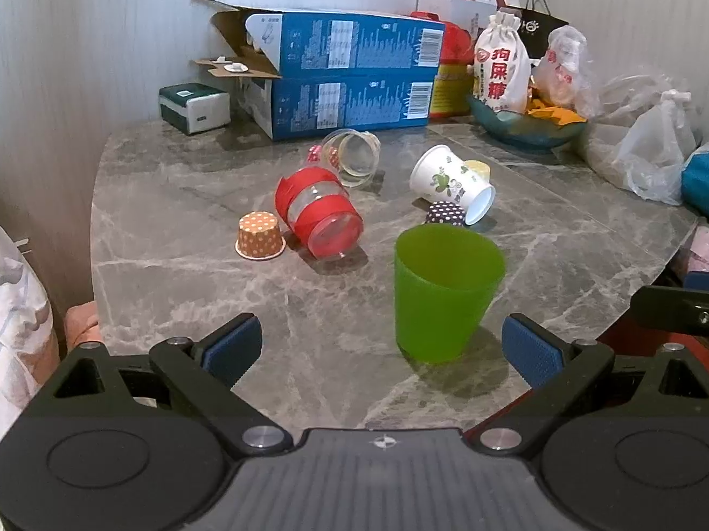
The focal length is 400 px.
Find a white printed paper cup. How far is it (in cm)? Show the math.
Position in the image: (451, 184)
Edge pixels: (419, 159), (483, 215)
Apparent size = √((483 − 419)² + (215 − 159)²) = 85 px
Physical size ≈ 9.7 cm
Distance from the camera = focal length × physical size / apparent size = 400 × 9.7 / 85 = 45.6 cm
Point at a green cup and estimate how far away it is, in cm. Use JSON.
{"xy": [445, 294], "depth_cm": 23.2}
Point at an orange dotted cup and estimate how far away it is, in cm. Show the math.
Position in the image: (259, 234)
Edge pixels: (260, 211), (260, 260)
Apparent size = 260 − 211 = 49 px
Physical size ≈ 4.8 cm
Distance from the camera = focal length × physical size / apparent size = 400 × 4.8 / 49 = 39.2 cm
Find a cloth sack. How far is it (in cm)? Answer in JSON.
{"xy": [501, 70], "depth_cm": 64.8}
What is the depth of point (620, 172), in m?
0.59
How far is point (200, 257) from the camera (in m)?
0.36
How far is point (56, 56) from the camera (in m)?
0.52
